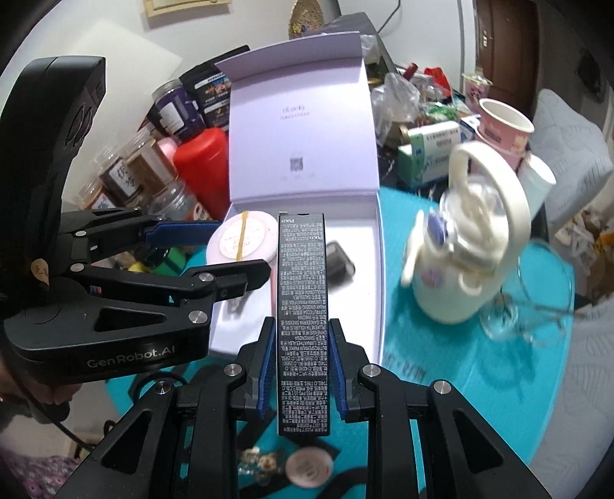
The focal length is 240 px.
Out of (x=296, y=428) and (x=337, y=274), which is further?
(x=337, y=274)

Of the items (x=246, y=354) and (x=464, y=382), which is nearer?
(x=246, y=354)

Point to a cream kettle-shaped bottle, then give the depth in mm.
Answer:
(472, 249), 138 mm

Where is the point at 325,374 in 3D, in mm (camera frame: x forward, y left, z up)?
(100, -11, -52)

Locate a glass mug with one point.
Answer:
(537, 299)

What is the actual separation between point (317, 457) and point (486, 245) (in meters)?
0.246

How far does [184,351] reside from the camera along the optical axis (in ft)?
0.237

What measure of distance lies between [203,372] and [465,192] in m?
0.356

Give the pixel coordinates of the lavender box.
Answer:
(378, 268)

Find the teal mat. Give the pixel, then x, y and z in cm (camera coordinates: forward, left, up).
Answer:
(479,384), at (18.8, -20.5, -14.1)

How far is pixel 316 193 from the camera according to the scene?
31.4 cm

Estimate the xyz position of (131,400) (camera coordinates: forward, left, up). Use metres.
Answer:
(0.266, 0.285, -0.231)

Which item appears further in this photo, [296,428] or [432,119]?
[432,119]

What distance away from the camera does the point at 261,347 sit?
9.2 cm

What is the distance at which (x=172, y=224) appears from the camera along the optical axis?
140 millimetres

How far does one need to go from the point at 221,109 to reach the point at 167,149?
119 mm

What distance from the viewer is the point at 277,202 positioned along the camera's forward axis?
1.095ft

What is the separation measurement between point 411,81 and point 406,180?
32.6 centimetres

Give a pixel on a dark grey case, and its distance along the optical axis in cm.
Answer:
(339,263), 27.2 cm

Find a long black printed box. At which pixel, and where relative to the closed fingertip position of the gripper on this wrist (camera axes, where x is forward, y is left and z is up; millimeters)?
[303, 307], offset (-19, 1, 15)

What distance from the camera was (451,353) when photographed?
219mm

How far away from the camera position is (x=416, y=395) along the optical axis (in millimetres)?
66

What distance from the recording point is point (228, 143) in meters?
0.333
